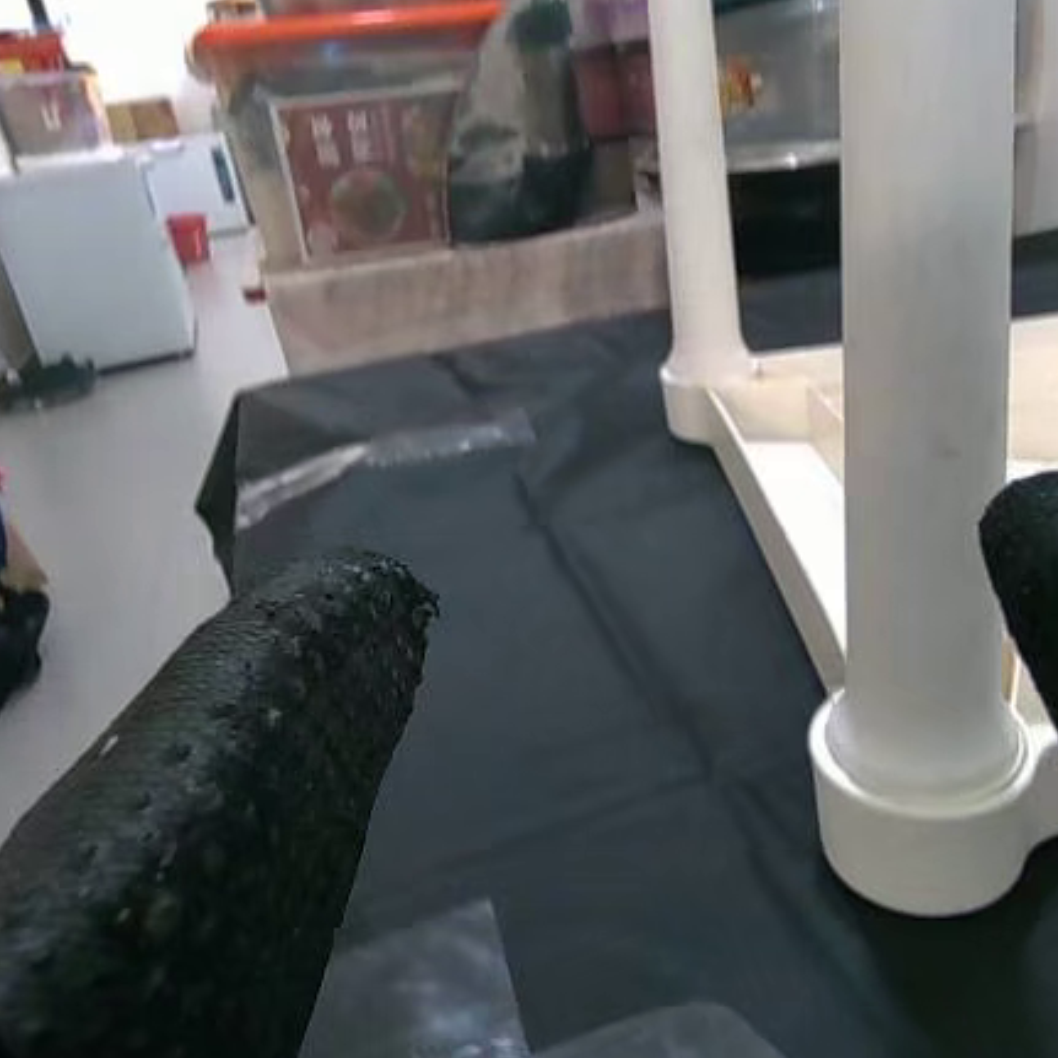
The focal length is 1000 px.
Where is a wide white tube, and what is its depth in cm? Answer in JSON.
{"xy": [924, 730], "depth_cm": 23.1}
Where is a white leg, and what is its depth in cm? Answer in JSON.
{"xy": [710, 354], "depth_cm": 52.6}
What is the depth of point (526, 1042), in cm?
21.6
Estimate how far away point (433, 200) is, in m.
1.21
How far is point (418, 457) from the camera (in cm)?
55.8
